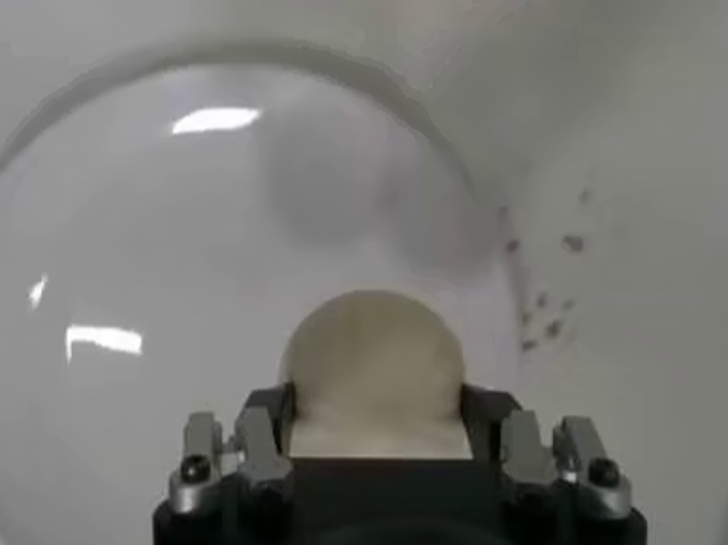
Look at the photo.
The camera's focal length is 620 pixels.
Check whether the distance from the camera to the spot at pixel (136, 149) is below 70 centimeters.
Yes.
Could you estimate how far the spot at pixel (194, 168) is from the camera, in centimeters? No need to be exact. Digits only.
34
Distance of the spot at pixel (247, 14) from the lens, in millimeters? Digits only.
346
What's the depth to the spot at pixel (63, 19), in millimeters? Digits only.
330
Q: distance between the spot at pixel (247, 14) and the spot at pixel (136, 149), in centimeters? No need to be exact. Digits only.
10
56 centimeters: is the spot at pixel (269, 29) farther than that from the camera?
No.
